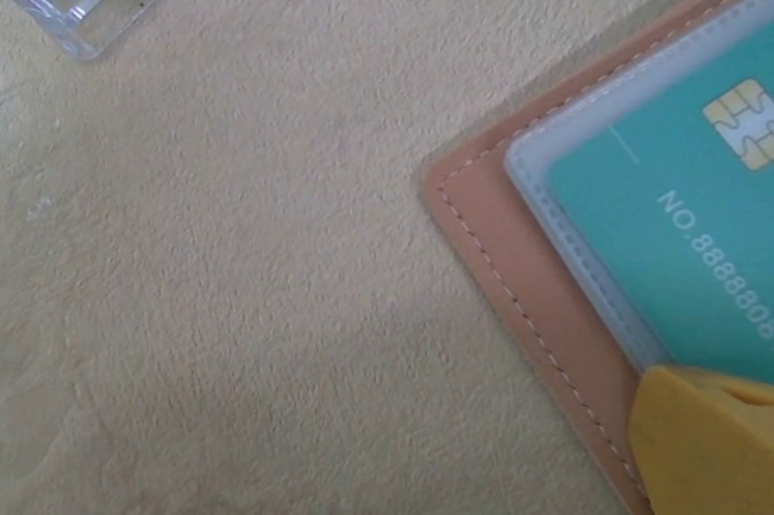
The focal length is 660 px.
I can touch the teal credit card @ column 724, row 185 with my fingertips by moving 6.0 cm to the right, 2.8 cm up and 1.3 cm forward.
